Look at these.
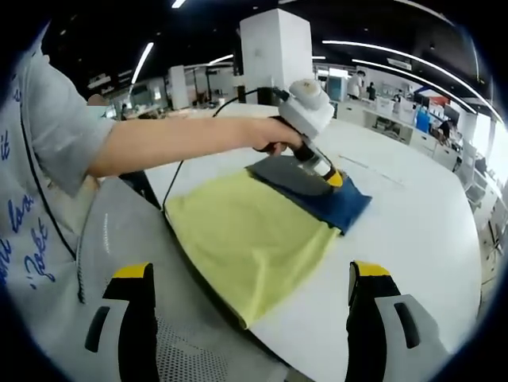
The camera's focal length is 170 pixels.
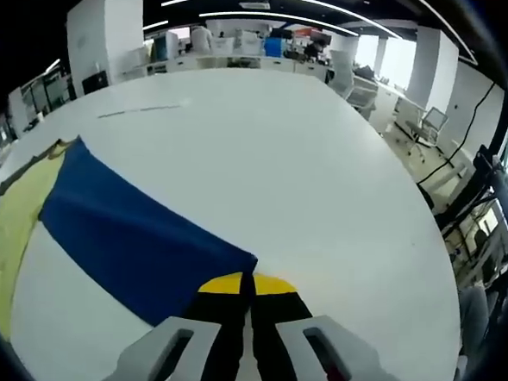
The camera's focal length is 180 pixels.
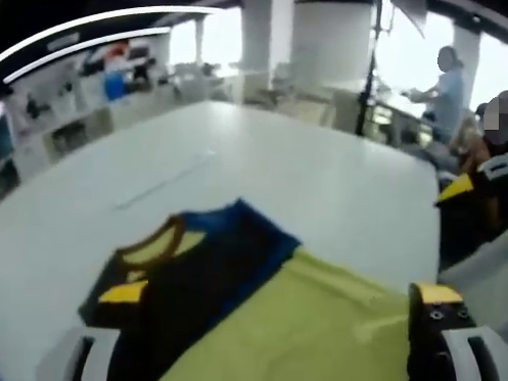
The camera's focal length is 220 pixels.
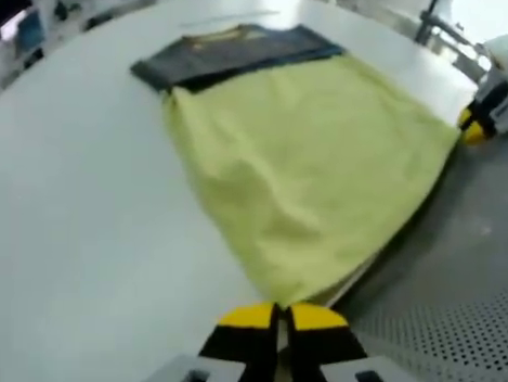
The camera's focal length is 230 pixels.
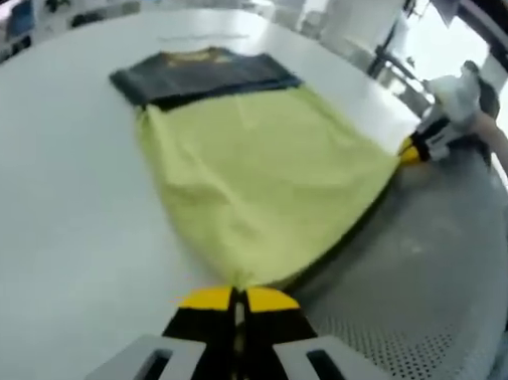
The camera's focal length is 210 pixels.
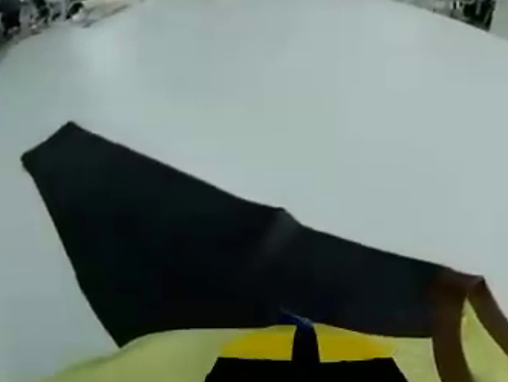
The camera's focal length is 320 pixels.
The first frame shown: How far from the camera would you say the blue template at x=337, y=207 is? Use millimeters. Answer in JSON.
{"result_mm": 336}
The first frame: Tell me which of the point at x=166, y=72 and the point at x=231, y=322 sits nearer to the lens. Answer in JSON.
{"result": "point at x=231, y=322"}
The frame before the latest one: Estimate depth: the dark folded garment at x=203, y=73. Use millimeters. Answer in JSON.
{"result_mm": 325}
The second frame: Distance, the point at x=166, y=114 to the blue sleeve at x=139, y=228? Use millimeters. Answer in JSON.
{"result_mm": 268}
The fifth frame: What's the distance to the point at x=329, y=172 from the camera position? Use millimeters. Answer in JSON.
{"result_mm": 259}
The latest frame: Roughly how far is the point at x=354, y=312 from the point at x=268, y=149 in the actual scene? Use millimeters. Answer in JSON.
{"result_mm": 172}
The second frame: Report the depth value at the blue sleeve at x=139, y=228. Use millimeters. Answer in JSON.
{"result_mm": 134}
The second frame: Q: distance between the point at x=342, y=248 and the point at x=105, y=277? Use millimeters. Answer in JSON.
{"result_mm": 200}
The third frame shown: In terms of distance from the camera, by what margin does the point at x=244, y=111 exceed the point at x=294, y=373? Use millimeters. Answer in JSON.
{"result_mm": 787}
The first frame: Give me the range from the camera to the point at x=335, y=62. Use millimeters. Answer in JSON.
{"result_mm": 4338}
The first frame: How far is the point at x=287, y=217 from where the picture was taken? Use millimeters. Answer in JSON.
{"result_mm": 334}
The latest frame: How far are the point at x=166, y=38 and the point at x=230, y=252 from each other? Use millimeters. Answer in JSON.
{"result_mm": 543}
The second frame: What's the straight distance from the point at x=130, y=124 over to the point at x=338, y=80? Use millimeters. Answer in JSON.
{"result_mm": 2111}
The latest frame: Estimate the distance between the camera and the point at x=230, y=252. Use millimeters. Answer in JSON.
{"result_mm": 218}
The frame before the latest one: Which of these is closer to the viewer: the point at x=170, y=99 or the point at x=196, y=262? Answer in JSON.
{"result": "point at x=196, y=262"}
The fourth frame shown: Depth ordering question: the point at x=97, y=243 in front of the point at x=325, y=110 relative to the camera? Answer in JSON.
{"result": true}
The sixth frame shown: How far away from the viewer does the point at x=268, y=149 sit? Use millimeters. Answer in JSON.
{"result_mm": 300}
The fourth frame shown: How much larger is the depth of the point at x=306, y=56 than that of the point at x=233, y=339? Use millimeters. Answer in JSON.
{"result_mm": 236}
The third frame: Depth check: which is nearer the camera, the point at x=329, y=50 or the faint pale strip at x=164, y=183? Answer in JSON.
{"result": "faint pale strip at x=164, y=183"}
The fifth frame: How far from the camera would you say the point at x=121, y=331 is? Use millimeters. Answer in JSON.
{"result_mm": 108}
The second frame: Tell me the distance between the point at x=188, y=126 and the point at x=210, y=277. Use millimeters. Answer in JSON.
{"result_mm": 243}
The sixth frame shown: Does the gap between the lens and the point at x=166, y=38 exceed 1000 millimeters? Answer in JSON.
{"result": false}
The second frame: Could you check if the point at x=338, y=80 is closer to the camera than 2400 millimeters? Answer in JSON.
{"result": true}
